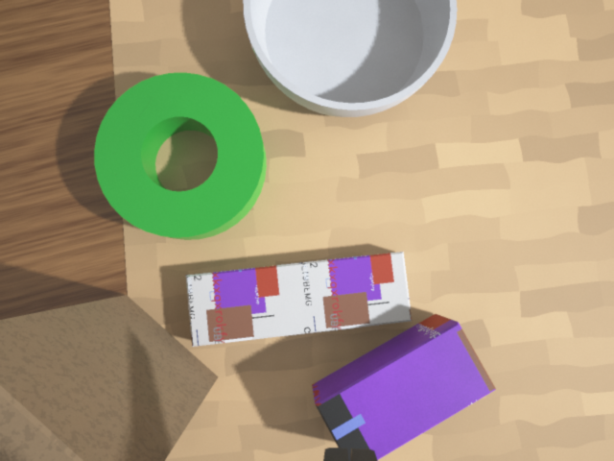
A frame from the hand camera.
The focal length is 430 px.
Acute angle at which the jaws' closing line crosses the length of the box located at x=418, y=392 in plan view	30°
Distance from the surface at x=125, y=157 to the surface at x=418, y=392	0.15 meters
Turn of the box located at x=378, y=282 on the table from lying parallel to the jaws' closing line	8°
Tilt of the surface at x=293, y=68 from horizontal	0°
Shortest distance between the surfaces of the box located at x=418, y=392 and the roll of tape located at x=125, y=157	0.08 meters
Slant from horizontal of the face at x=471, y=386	0°
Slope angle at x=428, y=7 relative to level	71°
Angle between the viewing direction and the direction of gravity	5°
